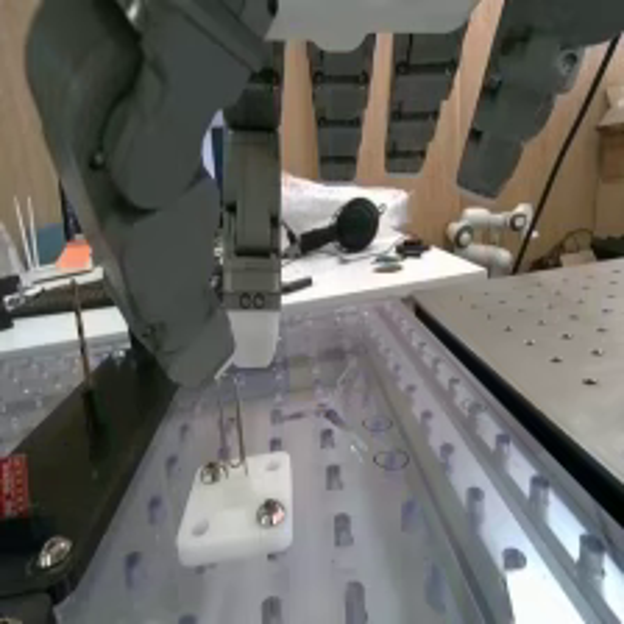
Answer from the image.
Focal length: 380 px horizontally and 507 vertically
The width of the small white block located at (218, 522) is 3cm.
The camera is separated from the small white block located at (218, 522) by 13cm.
